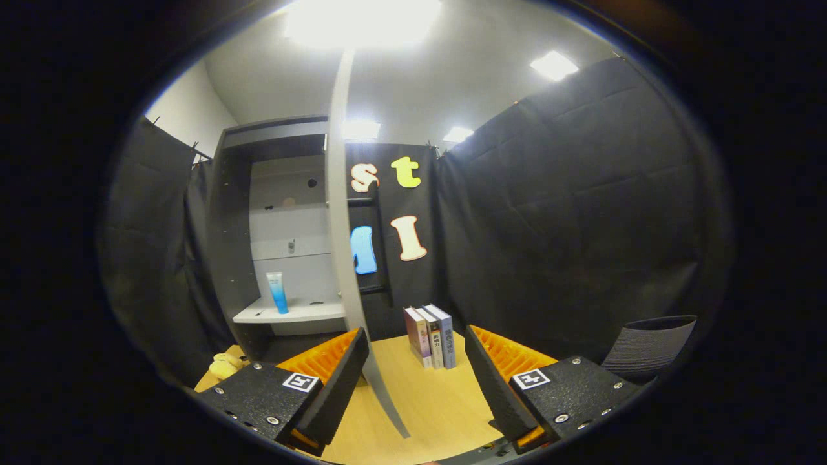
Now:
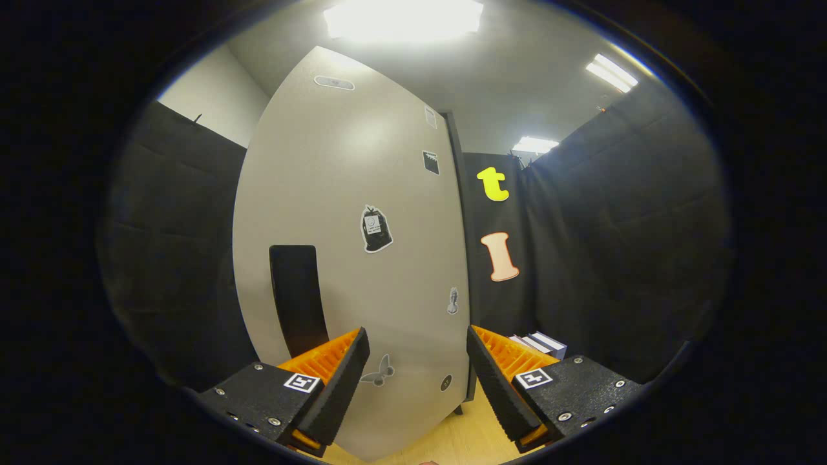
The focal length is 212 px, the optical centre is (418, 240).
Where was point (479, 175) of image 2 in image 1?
[393, 164]
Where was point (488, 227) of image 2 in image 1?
[398, 211]
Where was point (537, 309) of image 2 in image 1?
[448, 287]
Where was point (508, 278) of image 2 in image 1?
[416, 257]
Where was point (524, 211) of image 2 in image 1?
[435, 196]
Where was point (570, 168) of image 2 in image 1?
[478, 156]
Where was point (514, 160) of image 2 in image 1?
[431, 150]
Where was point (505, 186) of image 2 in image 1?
[418, 174]
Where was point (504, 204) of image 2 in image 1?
[415, 190]
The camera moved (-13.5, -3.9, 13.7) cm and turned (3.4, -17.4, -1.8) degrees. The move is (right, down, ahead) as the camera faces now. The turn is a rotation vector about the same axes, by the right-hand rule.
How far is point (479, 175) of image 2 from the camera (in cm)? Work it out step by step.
Same point in image 1: (393, 164)
Lens distortion: too large to triangulate
Depth by eye ≈ 142.4 cm
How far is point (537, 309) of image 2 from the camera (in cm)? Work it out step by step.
Same point in image 1: (448, 287)
Lens distortion: too large to triangulate
Depth by eye ≈ 105.0 cm
